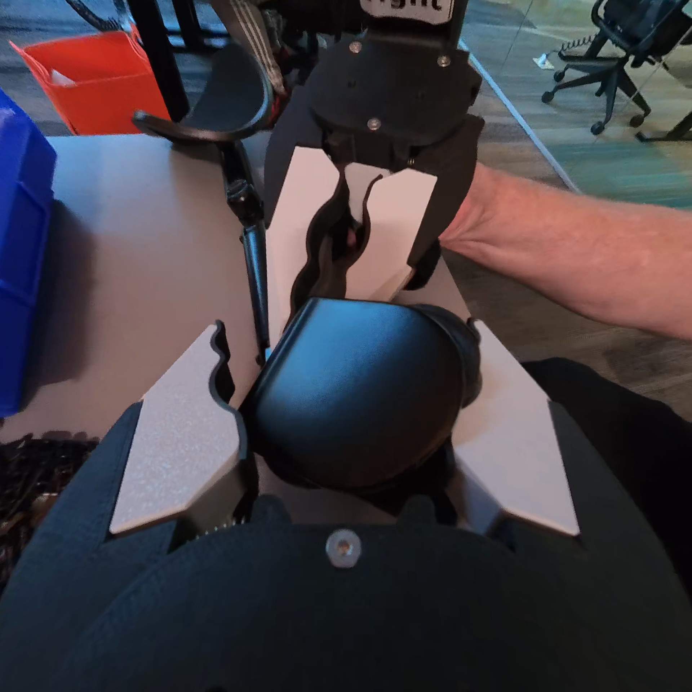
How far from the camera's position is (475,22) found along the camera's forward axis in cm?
237.7

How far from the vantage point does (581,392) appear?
385mm

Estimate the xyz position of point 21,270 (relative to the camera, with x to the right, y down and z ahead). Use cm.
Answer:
(-18.8, -4.4, 16.9)

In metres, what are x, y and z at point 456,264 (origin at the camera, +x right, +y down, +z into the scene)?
(0.483, -0.355, 1.270)

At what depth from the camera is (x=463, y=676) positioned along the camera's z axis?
0.04m

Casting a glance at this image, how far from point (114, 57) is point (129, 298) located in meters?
1.78

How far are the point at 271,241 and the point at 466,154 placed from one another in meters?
0.09

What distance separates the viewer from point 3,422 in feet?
0.55

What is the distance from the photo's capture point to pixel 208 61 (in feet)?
5.58

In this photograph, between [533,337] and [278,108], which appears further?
[278,108]

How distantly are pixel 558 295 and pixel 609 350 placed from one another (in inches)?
50.51

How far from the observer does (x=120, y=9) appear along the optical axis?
153.8 cm

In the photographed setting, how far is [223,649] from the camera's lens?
3.9 cm

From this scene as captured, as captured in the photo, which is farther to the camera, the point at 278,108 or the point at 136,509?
the point at 278,108

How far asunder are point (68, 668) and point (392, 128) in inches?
6.66

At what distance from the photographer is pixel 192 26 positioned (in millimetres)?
1645

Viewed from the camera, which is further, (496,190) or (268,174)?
(496,190)
